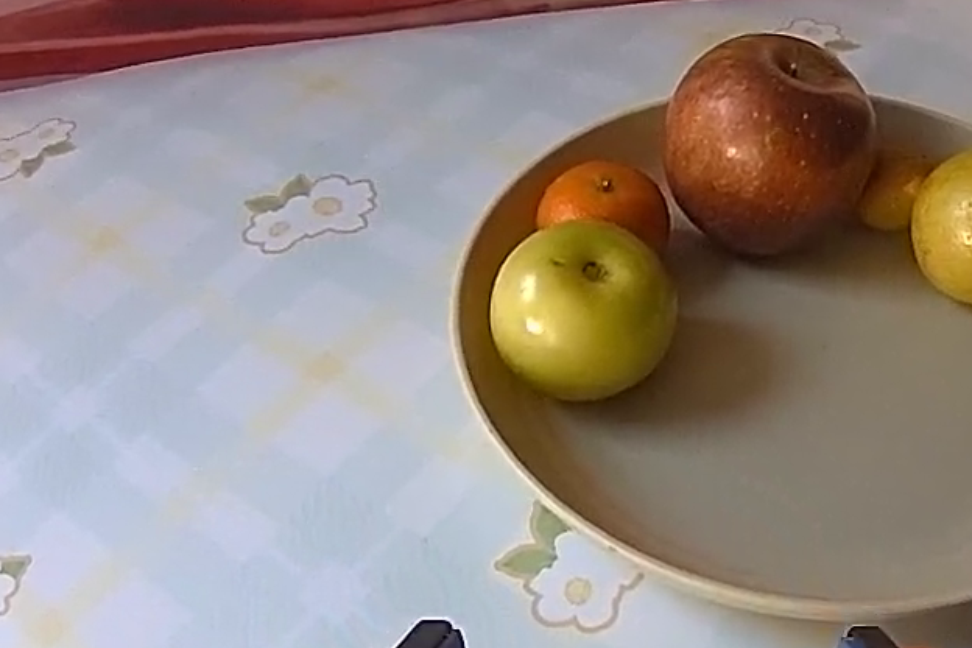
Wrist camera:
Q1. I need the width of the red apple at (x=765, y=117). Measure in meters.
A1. 0.063

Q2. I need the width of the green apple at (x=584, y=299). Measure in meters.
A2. 0.046

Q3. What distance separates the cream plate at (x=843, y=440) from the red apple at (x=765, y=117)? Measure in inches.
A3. 3.5

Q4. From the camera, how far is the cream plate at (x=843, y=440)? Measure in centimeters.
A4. 30.4

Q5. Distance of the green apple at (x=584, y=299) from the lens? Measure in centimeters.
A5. 28.6

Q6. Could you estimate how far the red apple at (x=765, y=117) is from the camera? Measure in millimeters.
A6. 312

